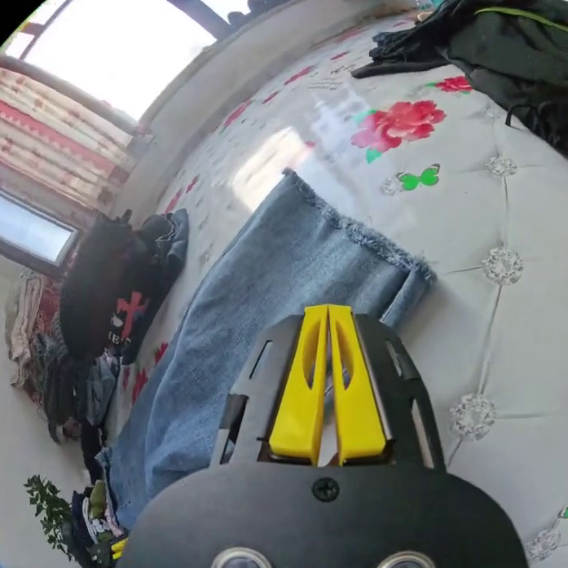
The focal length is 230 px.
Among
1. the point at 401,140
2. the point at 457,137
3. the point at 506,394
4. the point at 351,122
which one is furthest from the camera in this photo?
the point at 351,122

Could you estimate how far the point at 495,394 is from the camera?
0.441 feet

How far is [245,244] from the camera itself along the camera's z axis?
395 millimetres

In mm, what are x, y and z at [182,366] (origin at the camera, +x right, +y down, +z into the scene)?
(-195, 147, 392)

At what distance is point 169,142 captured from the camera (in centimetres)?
159.6

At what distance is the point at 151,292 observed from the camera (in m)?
0.698

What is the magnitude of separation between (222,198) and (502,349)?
767mm

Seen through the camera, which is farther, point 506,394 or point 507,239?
point 507,239

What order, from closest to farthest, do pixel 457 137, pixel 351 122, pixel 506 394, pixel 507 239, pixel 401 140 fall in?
pixel 506 394
pixel 507 239
pixel 457 137
pixel 401 140
pixel 351 122

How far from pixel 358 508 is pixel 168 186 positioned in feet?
6.788

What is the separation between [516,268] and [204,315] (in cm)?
45.7

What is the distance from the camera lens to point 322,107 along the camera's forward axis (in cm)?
58.6

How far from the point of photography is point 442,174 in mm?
259

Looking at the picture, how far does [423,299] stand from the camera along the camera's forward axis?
0.218 m

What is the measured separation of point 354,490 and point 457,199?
324 millimetres

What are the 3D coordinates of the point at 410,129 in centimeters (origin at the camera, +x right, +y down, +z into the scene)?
(21.9, -29.4, 33.2)

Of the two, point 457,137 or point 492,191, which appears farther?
point 457,137

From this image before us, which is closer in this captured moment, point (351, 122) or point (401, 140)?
point (401, 140)

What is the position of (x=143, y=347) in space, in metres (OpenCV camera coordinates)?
(-0.527, 0.216, 0.745)

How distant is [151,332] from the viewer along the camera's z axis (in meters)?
0.727

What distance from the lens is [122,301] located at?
2.178 ft

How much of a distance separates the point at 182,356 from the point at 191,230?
1.750ft

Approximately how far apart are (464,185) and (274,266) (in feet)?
1.003
